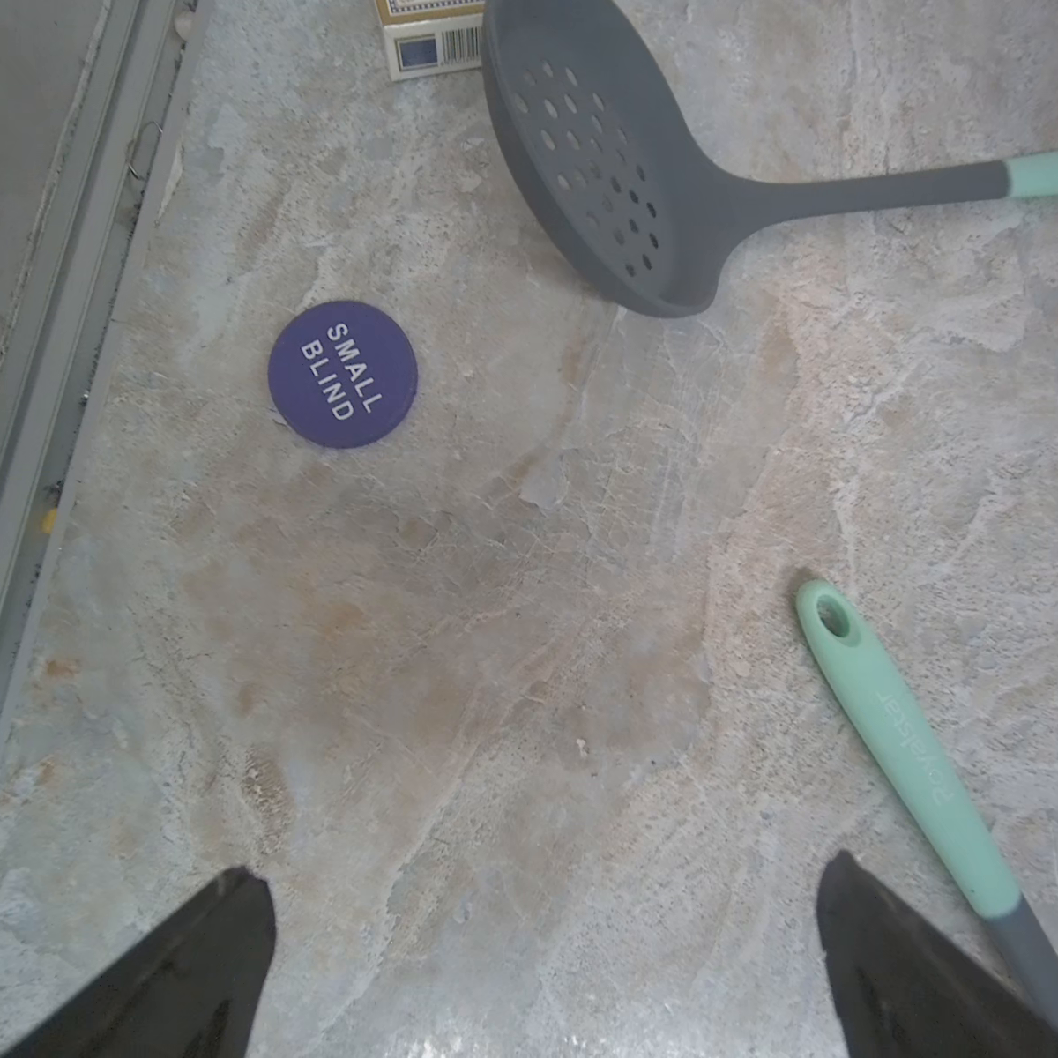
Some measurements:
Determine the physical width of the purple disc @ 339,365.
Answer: 4.7 cm
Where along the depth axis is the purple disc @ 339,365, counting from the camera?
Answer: 19.2 cm
